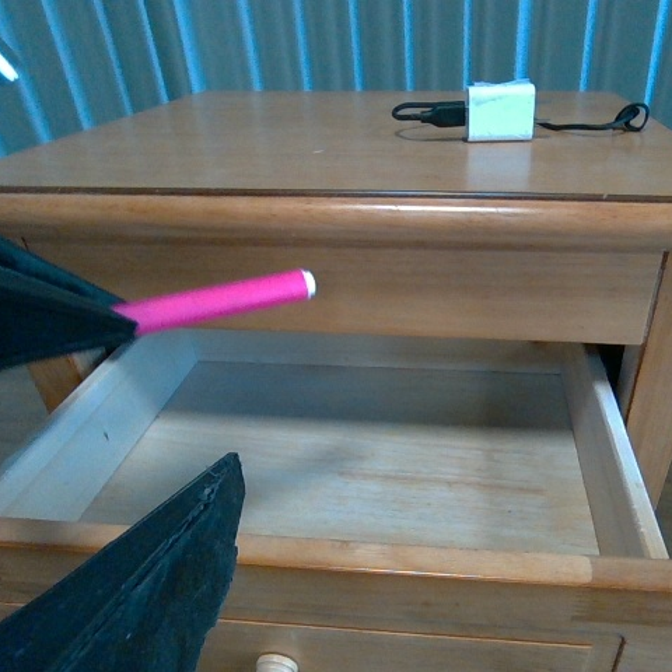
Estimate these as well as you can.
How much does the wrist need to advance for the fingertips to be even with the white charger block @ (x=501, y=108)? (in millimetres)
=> I'd say 338 mm.
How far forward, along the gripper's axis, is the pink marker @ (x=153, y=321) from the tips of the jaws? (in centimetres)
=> 9.3 cm in the pointing direction.
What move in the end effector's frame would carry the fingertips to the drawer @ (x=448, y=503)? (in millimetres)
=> Move 14 mm to the right, 219 mm down and 202 mm forward.
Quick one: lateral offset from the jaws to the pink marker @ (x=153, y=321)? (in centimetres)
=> Just about 9.9 cm to the left.
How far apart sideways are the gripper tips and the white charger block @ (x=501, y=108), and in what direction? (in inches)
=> Estimate: 2.0 in to the right.
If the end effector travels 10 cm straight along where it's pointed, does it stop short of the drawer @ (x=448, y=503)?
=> yes
